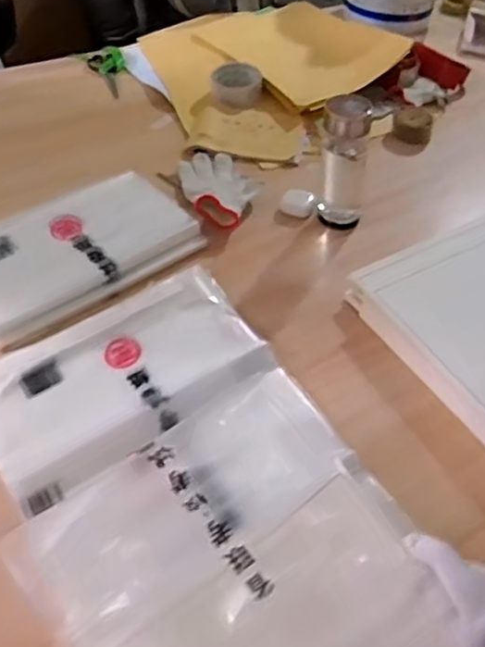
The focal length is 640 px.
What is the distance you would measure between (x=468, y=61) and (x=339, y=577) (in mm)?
1142

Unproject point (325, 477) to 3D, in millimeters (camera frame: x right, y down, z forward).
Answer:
(80, 142, 621)

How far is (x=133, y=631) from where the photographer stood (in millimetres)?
548

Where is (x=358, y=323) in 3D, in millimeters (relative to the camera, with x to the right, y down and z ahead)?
(148, -1, 804)

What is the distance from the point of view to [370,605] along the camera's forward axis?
21.84 inches

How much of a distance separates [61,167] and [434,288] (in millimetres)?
674

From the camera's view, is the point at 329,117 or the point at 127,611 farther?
the point at 329,117

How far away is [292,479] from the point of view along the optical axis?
2.010 ft

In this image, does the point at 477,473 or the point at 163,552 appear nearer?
the point at 163,552

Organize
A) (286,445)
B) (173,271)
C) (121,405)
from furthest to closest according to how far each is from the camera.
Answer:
1. (173,271)
2. (121,405)
3. (286,445)

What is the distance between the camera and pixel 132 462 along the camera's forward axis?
62.6cm

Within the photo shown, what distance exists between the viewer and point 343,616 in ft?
1.804

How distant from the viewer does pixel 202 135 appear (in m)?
1.084

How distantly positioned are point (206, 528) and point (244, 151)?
656 mm

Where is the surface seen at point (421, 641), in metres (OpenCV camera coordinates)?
(0.148, 0.256, 0.543)

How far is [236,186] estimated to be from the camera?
38.45 inches

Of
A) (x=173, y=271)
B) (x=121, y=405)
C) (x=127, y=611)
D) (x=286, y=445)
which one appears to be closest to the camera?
(x=127, y=611)

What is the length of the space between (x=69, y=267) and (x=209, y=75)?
51.2 centimetres

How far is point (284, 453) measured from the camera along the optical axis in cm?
62.6

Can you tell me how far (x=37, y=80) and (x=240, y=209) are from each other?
58.2 centimetres

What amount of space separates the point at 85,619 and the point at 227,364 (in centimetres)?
28.7

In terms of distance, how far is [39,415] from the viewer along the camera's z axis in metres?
0.734

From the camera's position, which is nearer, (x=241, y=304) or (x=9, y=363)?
(x=9, y=363)
